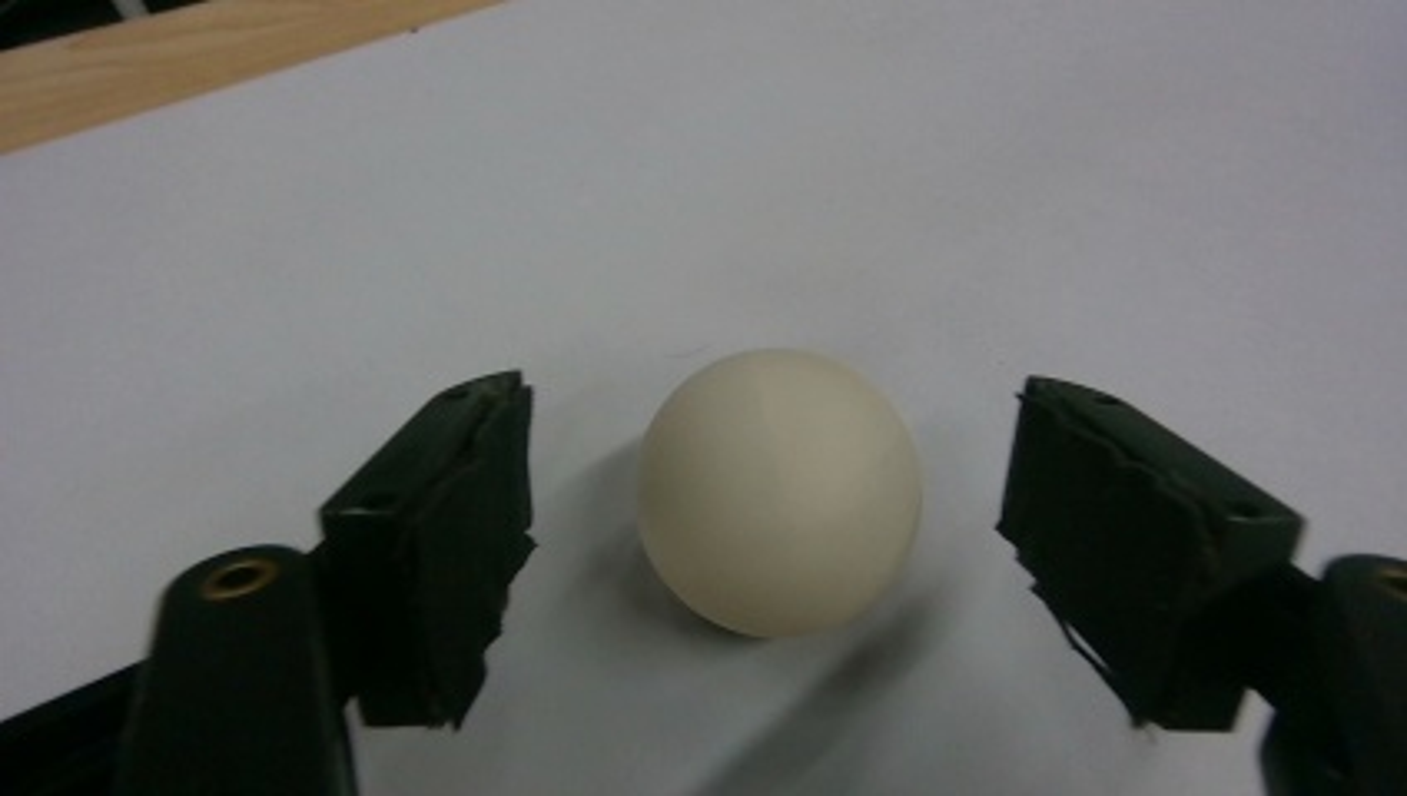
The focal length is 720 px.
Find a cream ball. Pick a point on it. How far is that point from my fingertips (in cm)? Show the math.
Where the fingertips would meet: at (764, 447), depth ≈ 11.4 cm
Cream ball: at (781, 492), depth ≈ 8.5 cm
Ahead = object depth − fingertip depth = 8.5 − 11.4 = -2.9 cm
Right of the fingertips ≈ 0.0 cm
Down from the fingertips ≈ 0.4 cm
Total distance = √(ahead² + right² + down²) = √((-2.9)² + 0.0² + 0.4²) = 2.9 cm
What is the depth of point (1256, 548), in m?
0.064
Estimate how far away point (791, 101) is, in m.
0.197
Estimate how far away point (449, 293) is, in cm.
14.8
